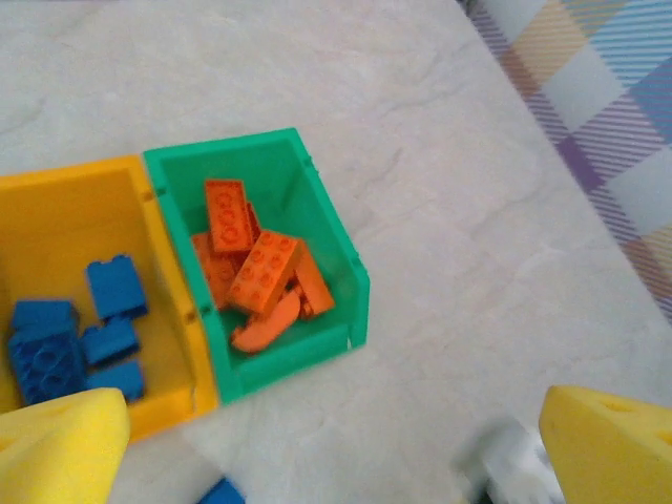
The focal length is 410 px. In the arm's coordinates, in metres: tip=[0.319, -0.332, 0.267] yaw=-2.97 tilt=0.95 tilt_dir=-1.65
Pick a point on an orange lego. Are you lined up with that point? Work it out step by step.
Orange lego: pixel (225, 194)
Spot straight below the gripper: (222, 440)
Offset right in the picture ≈ -0.022 m
Offset up in the picture ≈ 0.184 m
Picture right, in the arm's axes = (cos(yaw), sin(yaw)) = (cos(-2.97), sin(-2.97)) = (-0.985, -0.171)
Picture up, in the arm's axes = (-sin(yaw), cos(yaw)) = (0.171, -0.985)
Move = offset right × picture right + offset up × picture up = -0.022 × (-0.985, -0.171) + 0.184 × (0.171, -0.985) = (0.053, -0.177) m
Goal = tip + move = (0.319, -0.332) + (0.053, -0.177) = (0.372, -0.509) m
Distance to move = √(0.053² + (-0.177)²) = 0.185 m
Lined up (within 0.02 m)? 0.185 ≥ 0.02, so no
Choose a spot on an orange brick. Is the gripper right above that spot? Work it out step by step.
Orange brick: pixel (259, 333)
Spot straight below the gripper: (222, 440)
Offset right in the picture ≈ 0.016 m
Offset up in the picture ≈ 0.072 m
Picture right, in the arm's axes = (cos(yaw), sin(yaw)) = (cos(-2.97), sin(-2.97)) = (-0.985, -0.171)
Picture up, in the arm's axes = (-sin(yaw), cos(yaw)) = (0.171, -0.985)
Move = offset right × picture right + offset up × picture up = 0.016 × (-0.985, -0.171) + 0.072 × (0.171, -0.985) = (-0.003, -0.074) m
Goal = tip + move = (0.319, -0.332) + (-0.003, -0.074) = (0.316, -0.406) m
Distance to move = √((-0.003)² + (-0.074)²) = 0.074 m
Lined up (within 0.02 m)? 0.074 ≥ 0.02, so no
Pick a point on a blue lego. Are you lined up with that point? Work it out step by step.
Blue lego: pixel (116, 286)
Spot straight below the gripper: (222, 440)
Offset right in the picture ≈ -0.087 m
Offset up in the picture ≈ 0.098 m
Picture right, in the arm's axes = (cos(yaw), sin(yaw)) = (cos(-2.97), sin(-2.97)) = (-0.985, -0.171)
Picture up, in the arm's axes = (-sin(yaw), cos(yaw)) = (0.171, -0.985)
Move = offset right × picture right + offset up × picture up = -0.087 × (-0.985, -0.171) + 0.098 × (0.171, -0.985) = (0.102, -0.082) m
Goal = tip + move = (0.319, -0.332) + (0.102, -0.082) = (0.421, -0.414) m
Distance to move = √(0.102² + (-0.082)²) = 0.131 m
Lined up (within 0.02 m)? 0.131 ≥ 0.02, so no
